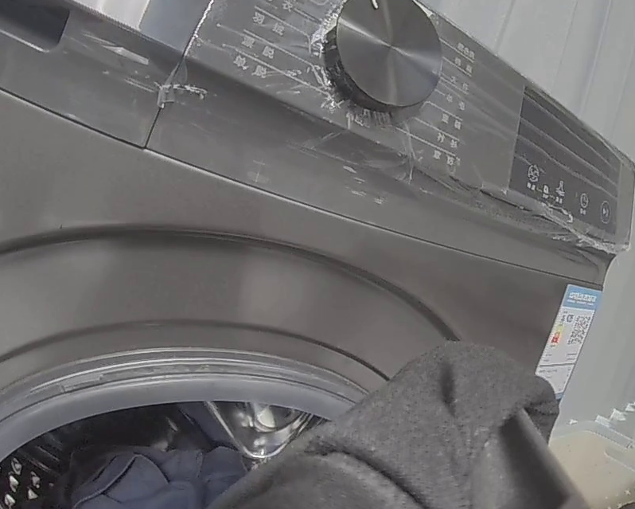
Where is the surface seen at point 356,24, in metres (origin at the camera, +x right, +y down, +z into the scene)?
(0.013, -0.098, 0.161)

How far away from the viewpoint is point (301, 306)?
8.90 inches

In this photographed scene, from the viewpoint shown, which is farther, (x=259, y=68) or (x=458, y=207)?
(x=458, y=207)

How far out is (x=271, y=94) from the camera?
0.17 meters

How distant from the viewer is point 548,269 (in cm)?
27.7

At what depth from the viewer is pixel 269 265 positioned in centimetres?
21.2

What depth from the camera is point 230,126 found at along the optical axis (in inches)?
6.76

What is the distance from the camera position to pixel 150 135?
163mm

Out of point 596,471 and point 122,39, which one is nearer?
point 122,39

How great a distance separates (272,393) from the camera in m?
0.23

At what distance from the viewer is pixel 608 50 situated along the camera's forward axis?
944 millimetres

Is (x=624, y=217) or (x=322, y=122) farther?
(x=624, y=217)

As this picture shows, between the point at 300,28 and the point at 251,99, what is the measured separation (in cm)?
3.8

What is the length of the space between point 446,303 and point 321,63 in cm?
15.8

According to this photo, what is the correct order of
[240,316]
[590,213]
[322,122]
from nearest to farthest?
[322,122] → [240,316] → [590,213]

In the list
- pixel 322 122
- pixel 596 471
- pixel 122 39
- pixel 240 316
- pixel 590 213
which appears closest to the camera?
pixel 122 39

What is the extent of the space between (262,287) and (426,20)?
15.5cm

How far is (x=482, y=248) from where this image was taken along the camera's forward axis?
243mm

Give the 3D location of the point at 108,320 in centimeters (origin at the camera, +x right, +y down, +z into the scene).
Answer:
(-9.7, 3.3, 19.7)

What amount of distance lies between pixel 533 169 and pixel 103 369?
0.863 feet

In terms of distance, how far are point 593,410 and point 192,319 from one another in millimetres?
1989

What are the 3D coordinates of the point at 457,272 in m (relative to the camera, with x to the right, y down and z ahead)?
(0.082, 0.013, 0.242)

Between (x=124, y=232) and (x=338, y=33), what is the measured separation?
0.404ft
